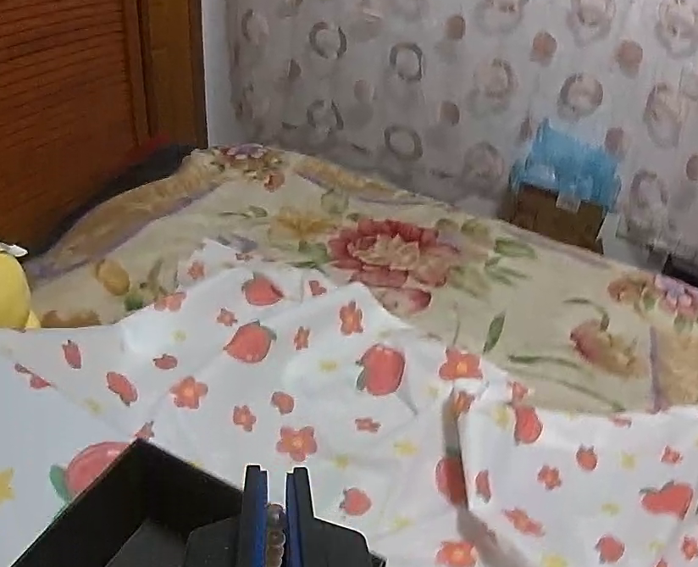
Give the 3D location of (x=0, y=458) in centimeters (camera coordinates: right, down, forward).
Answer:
(-21.7, 10.5, 26.0)

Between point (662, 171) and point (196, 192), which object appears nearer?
point (196, 192)

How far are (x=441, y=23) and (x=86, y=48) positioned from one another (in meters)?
1.231

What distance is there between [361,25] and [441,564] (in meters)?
1.836

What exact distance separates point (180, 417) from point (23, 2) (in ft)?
2.823

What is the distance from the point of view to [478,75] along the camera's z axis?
1744 millimetres

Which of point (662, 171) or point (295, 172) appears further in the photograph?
point (662, 171)

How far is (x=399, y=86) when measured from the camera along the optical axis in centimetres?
187.3

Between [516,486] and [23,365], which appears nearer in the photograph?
[23,365]

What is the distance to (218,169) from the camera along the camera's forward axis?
124.4 cm

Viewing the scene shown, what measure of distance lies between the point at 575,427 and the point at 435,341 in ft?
0.810

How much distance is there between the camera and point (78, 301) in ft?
2.515

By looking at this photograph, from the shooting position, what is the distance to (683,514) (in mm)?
504

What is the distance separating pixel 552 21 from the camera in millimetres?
1544

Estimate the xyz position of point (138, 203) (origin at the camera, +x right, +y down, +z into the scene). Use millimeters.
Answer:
(-443, -180, 1046)

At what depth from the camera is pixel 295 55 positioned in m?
1.964

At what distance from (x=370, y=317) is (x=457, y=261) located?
305 mm

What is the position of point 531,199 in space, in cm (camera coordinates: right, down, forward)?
(60.1, -28.5, 163.2)

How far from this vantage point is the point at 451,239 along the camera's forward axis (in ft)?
3.709

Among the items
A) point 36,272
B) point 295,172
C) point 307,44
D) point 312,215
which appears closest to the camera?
point 36,272

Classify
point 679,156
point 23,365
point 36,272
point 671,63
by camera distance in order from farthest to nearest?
point 679,156 > point 671,63 > point 36,272 > point 23,365

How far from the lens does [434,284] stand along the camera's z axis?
992 millimetres

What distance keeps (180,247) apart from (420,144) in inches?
49.55
